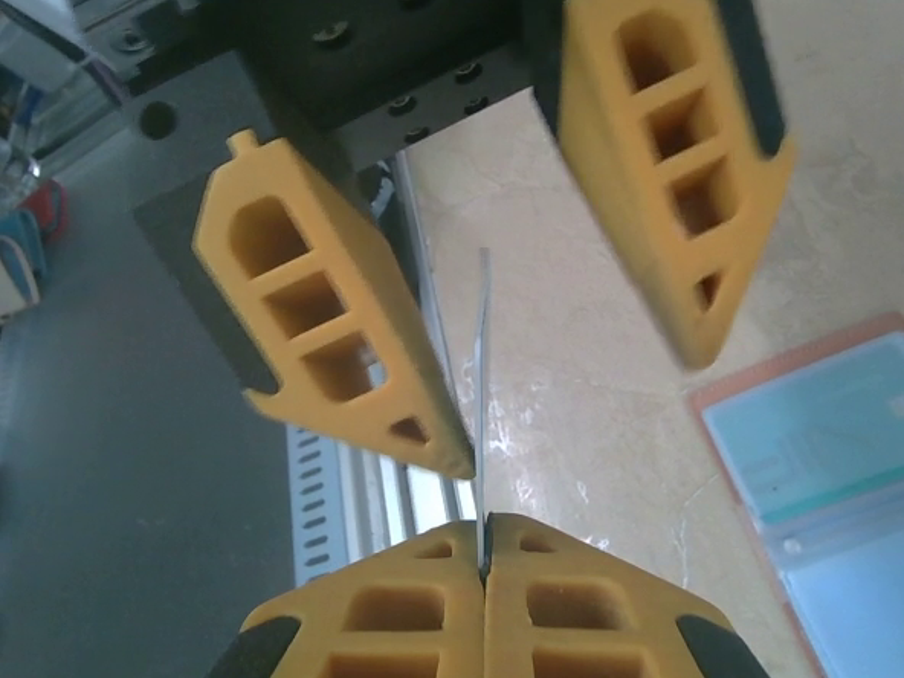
In this picture, the card holder at (x=894, y=608) is left of the gripper or right? Reply in plain English. The card holder at (x=894, y=608)? right.
how far is the card holder at (x=894, y=608) off the gripper line vertically in the hand cam
Reply in plain English. You need 13.2 cm down.
Along the approach direction, how far is the card holder at (x=894, y=608) past the fingertips? Reply in plain English. About 9.4 cm.
